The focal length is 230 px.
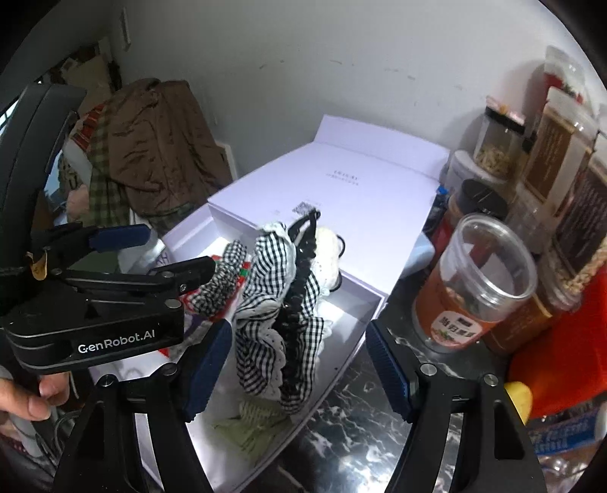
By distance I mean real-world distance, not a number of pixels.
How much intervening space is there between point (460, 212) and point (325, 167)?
18.3cm

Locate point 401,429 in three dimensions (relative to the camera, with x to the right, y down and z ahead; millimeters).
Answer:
(88, 147, 149)

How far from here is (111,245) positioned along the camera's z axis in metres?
0.139

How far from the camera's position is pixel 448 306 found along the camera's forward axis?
15.3cm

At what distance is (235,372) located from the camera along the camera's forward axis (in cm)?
18.8

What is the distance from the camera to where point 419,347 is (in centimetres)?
19.6

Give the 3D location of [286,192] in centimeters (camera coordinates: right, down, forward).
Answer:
(-1.5, -7.6, 25.8)

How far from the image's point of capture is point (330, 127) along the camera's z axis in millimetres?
352

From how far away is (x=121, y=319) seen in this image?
0.067 meters

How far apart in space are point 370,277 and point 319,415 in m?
0.125

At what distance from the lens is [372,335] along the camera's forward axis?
0.345ft

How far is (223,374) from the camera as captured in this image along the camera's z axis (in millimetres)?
187

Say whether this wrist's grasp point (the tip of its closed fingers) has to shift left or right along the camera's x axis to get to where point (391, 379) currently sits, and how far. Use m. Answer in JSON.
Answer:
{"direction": "right", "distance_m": 0.035}

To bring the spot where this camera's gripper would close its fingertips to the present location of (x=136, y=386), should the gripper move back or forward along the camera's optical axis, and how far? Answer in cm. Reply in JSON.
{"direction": "back", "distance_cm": 6.9}

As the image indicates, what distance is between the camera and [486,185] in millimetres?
183

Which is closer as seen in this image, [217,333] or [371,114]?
[217,333]

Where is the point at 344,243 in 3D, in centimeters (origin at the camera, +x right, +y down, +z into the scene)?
(3.9, -1.4, 20.1)

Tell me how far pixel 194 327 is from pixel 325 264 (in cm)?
11.9

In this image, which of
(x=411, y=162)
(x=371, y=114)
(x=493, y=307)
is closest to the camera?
(x=493, y=307)

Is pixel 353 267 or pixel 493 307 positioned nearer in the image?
pixel 493 307

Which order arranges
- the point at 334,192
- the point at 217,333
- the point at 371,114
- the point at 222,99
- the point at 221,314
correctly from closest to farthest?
the point at 217,333 → the point at 221,314 → the point at 334,192 → the point at 371,114 → the point at 222,99

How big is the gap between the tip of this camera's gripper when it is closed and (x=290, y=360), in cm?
2.6

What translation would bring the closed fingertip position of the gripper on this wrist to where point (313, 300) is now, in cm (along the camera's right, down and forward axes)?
(0.8, -1.0, 1.9)

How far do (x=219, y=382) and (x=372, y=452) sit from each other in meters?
0.150

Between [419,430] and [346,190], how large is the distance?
0.247 m

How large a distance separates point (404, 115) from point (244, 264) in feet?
1.056

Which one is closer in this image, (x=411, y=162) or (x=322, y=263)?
(x=322, y=263)
